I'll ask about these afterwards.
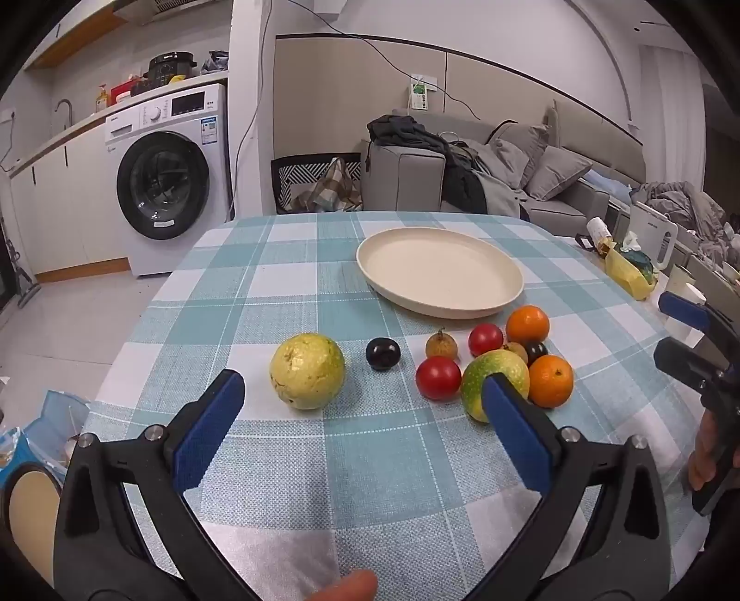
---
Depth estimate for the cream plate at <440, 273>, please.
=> 33.2cm
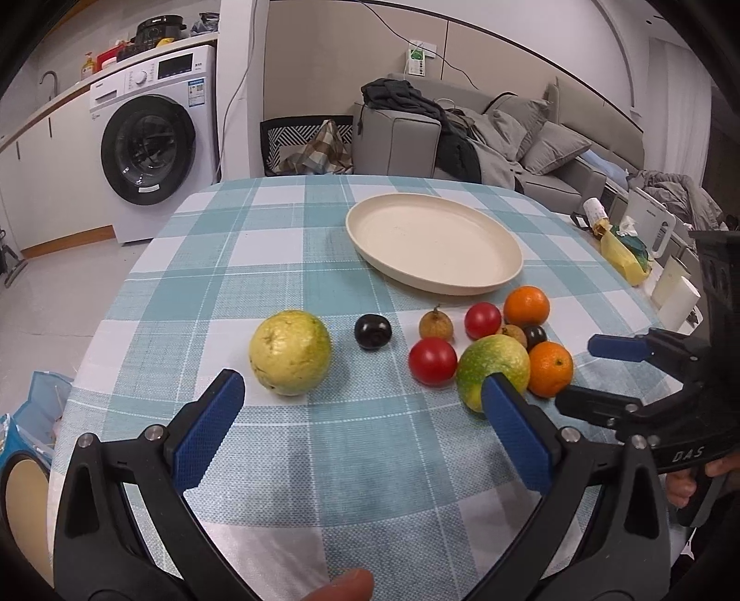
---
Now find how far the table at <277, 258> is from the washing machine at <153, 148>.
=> 133.5cm
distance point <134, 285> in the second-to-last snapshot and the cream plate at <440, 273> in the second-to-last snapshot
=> 145.2cm
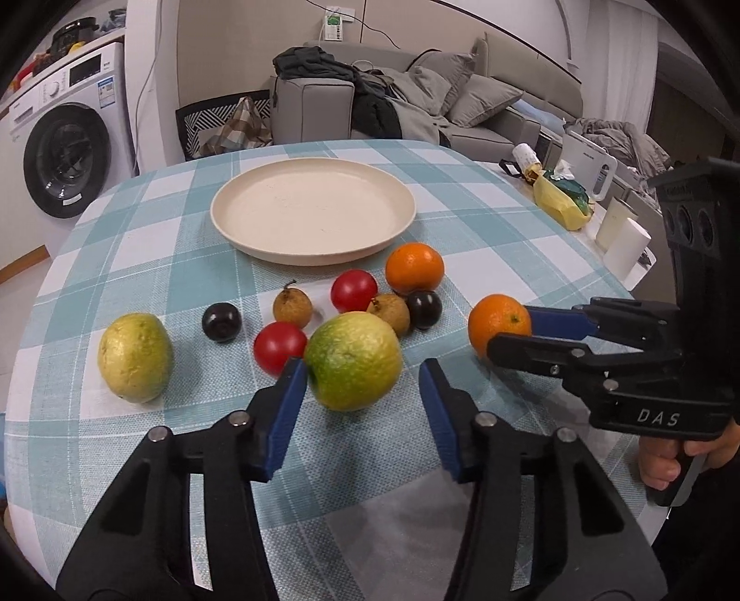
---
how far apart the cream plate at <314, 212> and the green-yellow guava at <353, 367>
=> 19.4cm
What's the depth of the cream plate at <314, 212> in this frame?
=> 27.2cm
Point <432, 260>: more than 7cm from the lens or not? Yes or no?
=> Yes
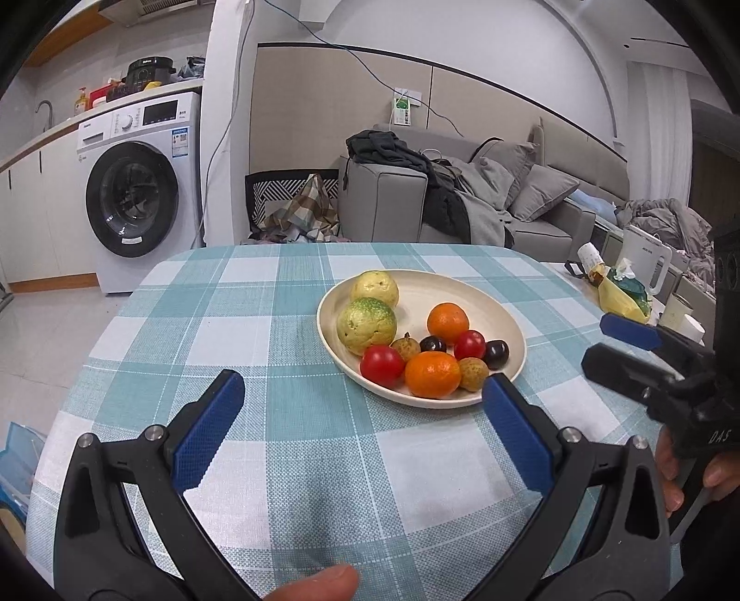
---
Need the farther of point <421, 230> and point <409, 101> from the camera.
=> Point <409, 101>
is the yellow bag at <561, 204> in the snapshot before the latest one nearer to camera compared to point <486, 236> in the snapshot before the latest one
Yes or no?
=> No
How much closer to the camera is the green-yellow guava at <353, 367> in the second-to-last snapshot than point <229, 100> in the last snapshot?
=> 67.0cm
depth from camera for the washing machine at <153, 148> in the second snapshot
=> 97.1cm
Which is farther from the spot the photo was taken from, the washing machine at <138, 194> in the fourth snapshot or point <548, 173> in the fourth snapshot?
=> Point <548, 173> in the fourth snapshot
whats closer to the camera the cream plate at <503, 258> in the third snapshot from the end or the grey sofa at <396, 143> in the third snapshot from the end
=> The cream plate
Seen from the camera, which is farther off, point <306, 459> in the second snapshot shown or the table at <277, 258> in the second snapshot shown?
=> The table at <277, 258> in the second snapshot shown
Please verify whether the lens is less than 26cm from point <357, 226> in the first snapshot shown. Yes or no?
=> No
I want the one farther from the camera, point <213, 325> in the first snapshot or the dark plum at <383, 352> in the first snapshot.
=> Point <213, 325> in the first snapshot
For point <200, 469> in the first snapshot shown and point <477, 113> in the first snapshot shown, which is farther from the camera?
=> Point <477, 113> in the first snapshot shown
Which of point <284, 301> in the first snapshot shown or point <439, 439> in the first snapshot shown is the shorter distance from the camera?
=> Point <439, 439> in the first snapshot shown
